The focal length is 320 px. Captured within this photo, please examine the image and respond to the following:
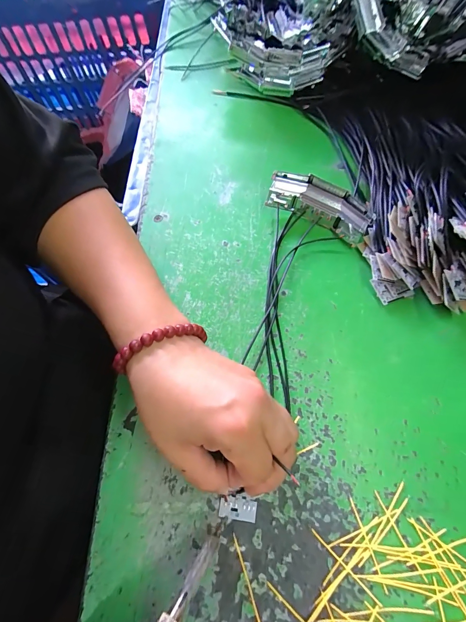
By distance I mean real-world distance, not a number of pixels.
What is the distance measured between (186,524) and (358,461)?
12.6 centimetres

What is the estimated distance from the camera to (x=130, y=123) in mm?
816

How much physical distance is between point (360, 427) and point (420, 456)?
43mm

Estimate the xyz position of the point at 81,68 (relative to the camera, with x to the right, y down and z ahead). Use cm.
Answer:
(-37.8, -60.5, 79.7)

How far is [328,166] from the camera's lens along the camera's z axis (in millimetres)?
351

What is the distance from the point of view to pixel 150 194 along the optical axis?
346 mm

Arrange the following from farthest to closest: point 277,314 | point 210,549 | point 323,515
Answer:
point 277,314, point 323,515, point 210,549

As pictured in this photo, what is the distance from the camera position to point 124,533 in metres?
0.215

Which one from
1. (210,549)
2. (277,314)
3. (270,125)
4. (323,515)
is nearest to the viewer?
(210,549)

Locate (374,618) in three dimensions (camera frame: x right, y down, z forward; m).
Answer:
(0.084, 0.182, 0.189)

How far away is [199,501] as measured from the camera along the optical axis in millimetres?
221

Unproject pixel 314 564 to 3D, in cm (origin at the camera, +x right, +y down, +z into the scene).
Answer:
(5.2, 16.1, 20.2)

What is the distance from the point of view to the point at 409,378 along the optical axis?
0.811 feet

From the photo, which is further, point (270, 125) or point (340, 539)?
point (270, 125)

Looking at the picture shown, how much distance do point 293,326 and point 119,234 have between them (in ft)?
0.532

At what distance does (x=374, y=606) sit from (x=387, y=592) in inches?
0.45

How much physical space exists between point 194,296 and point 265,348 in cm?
7.9

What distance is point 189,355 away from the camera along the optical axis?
203mm

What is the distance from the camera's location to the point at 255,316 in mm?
275

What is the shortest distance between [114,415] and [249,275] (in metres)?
0.163

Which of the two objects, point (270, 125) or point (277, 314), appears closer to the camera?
point (277, 314)

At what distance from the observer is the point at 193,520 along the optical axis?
0.713ft

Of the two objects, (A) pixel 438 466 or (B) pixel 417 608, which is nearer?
(B) pixel 417 608
